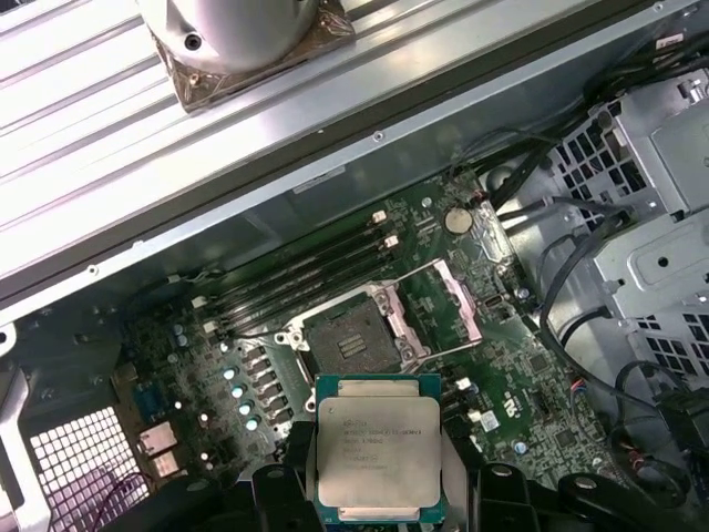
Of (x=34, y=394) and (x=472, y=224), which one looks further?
(x=472, y=224)

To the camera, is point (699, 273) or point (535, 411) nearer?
point (699, 273)

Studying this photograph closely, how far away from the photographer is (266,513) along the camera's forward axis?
9.4 cm

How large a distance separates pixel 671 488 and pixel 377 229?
28.3cm

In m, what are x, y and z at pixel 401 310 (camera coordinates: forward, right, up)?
(0.322, 0.036, -0.029)

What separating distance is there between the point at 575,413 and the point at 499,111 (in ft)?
0.752

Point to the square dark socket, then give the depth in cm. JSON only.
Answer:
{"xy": [348, 341], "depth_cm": 33.0}

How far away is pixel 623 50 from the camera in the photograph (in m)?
0.246

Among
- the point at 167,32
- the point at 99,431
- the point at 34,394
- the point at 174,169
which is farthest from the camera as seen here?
the point at 174,169

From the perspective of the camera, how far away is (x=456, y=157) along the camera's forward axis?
0.322 metres

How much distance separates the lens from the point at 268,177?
0.632 ft

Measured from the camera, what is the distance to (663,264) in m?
0.252

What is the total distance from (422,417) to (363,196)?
0.193 m

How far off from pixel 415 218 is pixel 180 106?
0.223 metres

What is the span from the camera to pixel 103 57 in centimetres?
37.8

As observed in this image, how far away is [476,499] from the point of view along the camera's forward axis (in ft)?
0.335

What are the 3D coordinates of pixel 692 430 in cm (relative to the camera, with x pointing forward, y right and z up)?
(25.6, 20.1, -9.4)

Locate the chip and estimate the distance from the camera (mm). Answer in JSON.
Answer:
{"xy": [378, 450], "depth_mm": 153}

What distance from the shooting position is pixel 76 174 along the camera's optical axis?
36.8 cm
